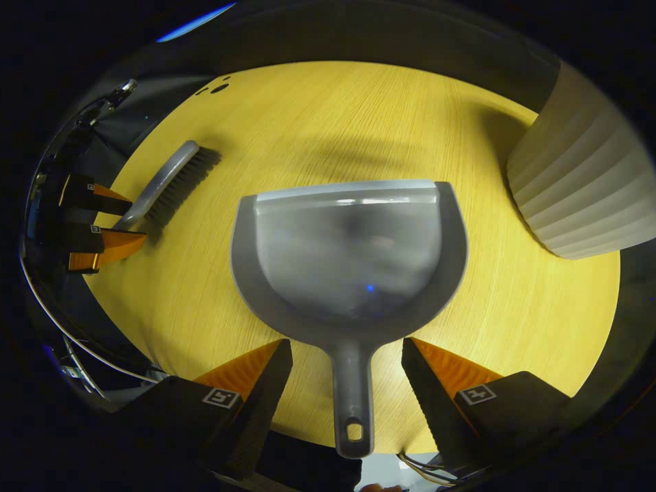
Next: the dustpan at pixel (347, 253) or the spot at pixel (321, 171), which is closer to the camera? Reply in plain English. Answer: The closer one is the dustpan at pixel (347, 253).
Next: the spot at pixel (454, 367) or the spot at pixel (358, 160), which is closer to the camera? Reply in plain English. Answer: The closer one is the spot at pixel (454, 367).
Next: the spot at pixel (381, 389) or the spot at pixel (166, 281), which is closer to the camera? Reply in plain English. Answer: The closer one is the spot at pixel (381, 389).
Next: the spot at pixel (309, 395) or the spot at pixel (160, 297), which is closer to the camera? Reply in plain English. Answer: The closer one is the spot at pixel (309, 395).
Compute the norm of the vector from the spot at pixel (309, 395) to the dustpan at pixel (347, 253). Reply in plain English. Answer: Approximately 16.8 centimetres.
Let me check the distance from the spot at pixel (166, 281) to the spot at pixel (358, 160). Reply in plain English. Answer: About 30.1 centimetres.
